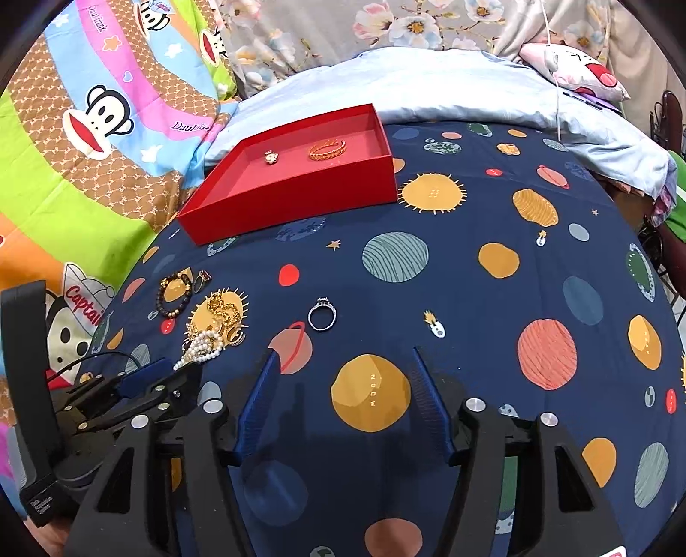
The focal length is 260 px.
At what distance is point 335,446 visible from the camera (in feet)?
0.423

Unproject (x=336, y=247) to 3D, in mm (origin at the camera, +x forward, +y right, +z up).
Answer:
(219, -7, 34)

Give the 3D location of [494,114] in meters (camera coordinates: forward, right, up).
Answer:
(0.324, 0.252, 0.293)

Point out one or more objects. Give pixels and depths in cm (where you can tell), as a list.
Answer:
- pale blue cover (429, 86): 44.0 cm
- cartoon monkey quilt (86, 129)
- silver ring (322, 316)
- red tray (300, 202): 24.0 cm

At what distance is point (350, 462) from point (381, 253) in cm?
14.7

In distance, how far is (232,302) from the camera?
0.216 m

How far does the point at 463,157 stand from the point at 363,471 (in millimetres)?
335

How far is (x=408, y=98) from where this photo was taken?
38.0 centimetres

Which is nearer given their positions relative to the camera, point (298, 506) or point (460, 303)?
point (298, 506)

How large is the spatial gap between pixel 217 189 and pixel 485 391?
387 mm

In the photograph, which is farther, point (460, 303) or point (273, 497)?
point (460, 303)

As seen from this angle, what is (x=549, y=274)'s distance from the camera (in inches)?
6.16

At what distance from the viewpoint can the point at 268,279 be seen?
22.1 centimetres

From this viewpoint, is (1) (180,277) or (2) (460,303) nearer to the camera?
(2) (460,303)

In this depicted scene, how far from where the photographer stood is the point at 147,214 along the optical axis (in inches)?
14.05

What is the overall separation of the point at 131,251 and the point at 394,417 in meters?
0.441

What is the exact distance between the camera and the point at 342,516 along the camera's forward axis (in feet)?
0.333

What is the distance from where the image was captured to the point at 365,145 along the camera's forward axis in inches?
13.57
